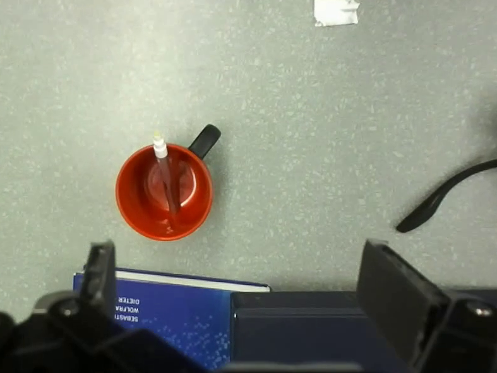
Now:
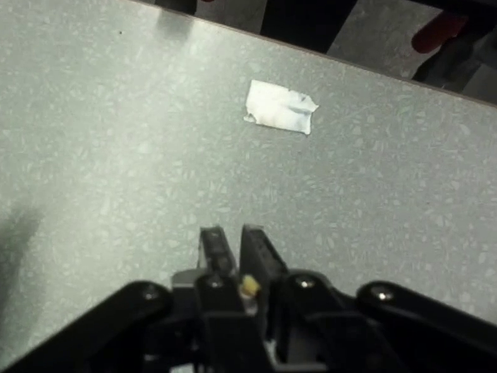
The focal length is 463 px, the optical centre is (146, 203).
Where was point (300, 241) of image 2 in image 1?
[365, 89]
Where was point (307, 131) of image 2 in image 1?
[355, 21]
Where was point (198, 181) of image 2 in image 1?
[296, 72]
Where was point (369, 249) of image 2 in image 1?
[407, 81]
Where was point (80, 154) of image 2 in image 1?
[218, 78]
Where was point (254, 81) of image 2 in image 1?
out of view
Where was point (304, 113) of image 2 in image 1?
[352, 11]
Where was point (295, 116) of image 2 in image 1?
[346, 14]
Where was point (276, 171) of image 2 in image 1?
[342, 52]
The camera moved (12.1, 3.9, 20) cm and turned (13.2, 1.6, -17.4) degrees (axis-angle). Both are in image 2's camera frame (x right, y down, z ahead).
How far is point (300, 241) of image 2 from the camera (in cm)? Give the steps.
In image 1: (365, 89)
Lens distortion: small
Without the rotation = (365, 89) rotated by (-13.2, -1.6, 17.4) degrees = (354, 263)
Parallax in x = 354 - 300 = 54 px
Pixels from centre = 354 - 146 = 208 px
Depth = (focal length · move right - pixels from centre · move ahead) / parallax = (463 · 12.1 - 208 · 20) / 54 = (5602.3 - 4160) / 54 = 1442.3 / 54 = 26.7 cm
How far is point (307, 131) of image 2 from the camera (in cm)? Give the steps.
In image 1: (355, 21)
Lens distortion: small
Without the rotation = (355, 21) rotated by (-13.2, -1.6, 17.4) degrees = (357, 199)
Parallax in y = 199 - 131 = 68 px
Pixels from centre = 199 - 203 = -4 px
Depth = (focal length · move down - pixels from centre · move ahead) / parallax = (463 · 3.9 - (-4) · 20) / 68 = (1805.7 - (-80)) / 68 = 1885.7 / 68 = 27.7 cm
